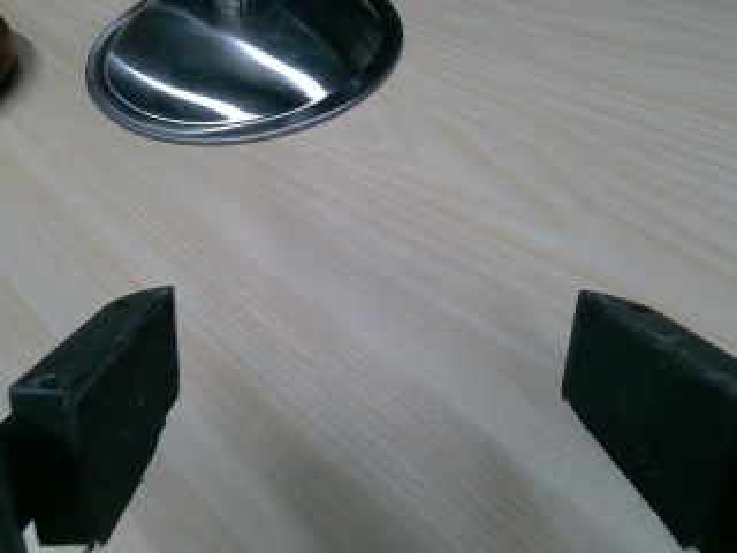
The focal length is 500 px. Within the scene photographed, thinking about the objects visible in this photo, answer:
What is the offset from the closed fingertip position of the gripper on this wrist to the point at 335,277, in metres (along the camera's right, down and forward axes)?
(-0.009, -0.008, 0.042)

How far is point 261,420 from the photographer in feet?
0.423

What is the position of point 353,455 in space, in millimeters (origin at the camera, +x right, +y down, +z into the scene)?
(-4, 44, 124)

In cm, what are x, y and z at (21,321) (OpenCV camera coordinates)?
(-10.9, 1.4, 14.6)

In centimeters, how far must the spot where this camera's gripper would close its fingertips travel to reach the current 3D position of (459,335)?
4.2

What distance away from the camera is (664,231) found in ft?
0.538

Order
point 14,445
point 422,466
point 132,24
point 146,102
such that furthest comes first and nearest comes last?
point 132,24 > point 146,102 > point 422,466 > point 14,445

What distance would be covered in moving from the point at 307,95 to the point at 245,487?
14.9 cm

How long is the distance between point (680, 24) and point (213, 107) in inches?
8.06

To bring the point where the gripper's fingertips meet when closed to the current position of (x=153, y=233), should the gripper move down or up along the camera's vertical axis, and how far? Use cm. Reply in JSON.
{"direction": "up", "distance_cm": 2.3}

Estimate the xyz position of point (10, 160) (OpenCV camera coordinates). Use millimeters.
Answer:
(-145, -47, 188)

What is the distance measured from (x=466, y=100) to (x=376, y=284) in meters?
0.095

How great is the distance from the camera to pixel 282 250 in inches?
6.35

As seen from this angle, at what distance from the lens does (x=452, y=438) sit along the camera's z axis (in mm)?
127

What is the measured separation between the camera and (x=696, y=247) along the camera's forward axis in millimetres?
161

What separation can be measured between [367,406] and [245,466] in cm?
3.4

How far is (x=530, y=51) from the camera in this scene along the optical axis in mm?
222

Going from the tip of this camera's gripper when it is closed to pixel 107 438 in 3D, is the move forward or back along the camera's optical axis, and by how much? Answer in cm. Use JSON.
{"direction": "back", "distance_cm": 5.1}

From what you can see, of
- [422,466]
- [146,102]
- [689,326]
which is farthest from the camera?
[146,102]

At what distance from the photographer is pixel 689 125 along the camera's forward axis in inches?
7.58

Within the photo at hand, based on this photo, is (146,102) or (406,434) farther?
(146,102)

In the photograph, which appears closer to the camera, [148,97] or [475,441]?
[475,441]

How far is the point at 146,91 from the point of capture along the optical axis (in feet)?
0.667

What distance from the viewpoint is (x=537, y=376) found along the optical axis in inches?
5.36

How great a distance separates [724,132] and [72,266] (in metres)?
0.232

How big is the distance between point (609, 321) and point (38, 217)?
183mm

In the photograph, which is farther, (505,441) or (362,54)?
(362,54)
